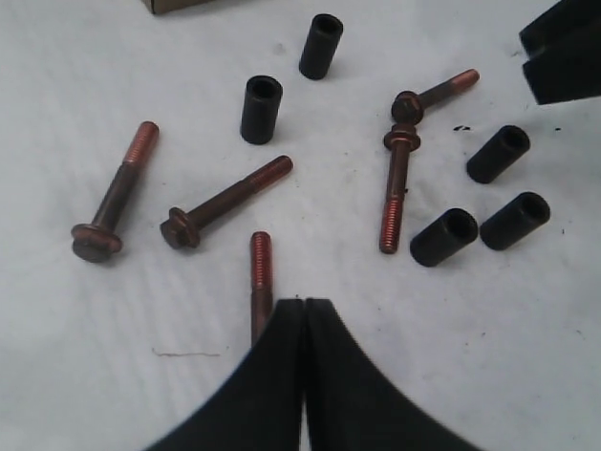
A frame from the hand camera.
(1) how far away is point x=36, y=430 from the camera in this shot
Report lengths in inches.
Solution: 6.9 in
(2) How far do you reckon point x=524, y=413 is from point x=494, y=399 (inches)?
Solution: 0.6 in
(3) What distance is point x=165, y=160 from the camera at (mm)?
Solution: 231 mm
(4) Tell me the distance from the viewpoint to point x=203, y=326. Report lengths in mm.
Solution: 202 mm
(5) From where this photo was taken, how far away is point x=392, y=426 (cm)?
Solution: 6.7 cm
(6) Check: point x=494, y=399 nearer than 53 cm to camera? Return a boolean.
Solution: True
